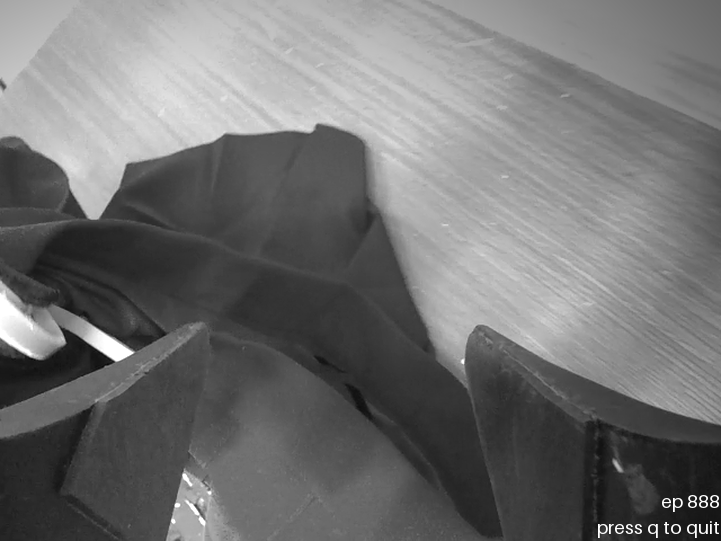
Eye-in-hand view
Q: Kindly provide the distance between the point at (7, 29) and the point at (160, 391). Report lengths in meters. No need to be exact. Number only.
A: 0.70
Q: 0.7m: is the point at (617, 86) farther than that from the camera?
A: No
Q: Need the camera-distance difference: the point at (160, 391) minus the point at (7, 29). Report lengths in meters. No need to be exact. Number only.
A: -0.48
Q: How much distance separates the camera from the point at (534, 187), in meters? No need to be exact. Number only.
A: 0.34
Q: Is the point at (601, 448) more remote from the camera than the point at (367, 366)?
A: No
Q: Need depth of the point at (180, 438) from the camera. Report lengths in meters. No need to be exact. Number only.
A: 0.12
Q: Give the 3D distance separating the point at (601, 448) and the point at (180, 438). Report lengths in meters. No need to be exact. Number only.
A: 0.10
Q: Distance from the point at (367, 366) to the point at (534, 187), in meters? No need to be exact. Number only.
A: 0.17
